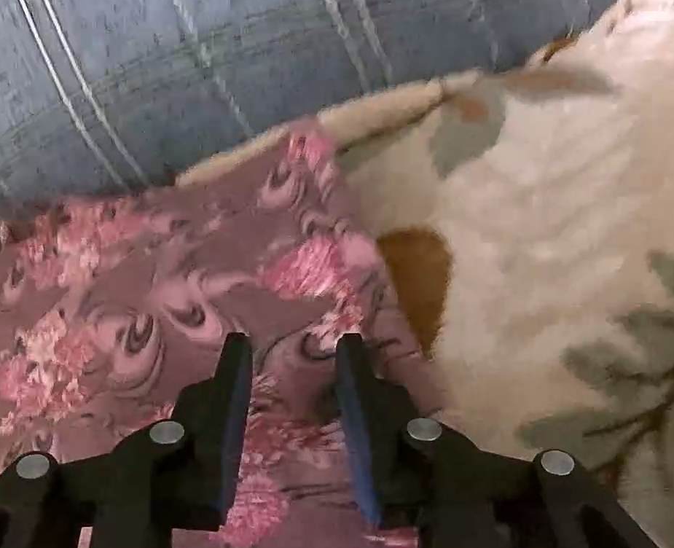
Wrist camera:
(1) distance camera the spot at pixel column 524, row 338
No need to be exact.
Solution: approximately 11 centimetres
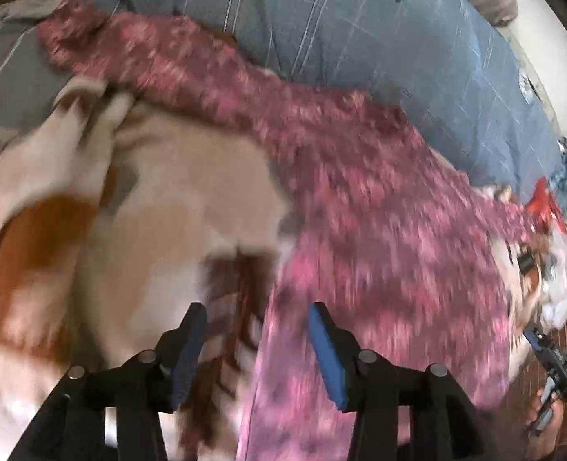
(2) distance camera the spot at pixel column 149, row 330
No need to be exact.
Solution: approximately 13 centimetres
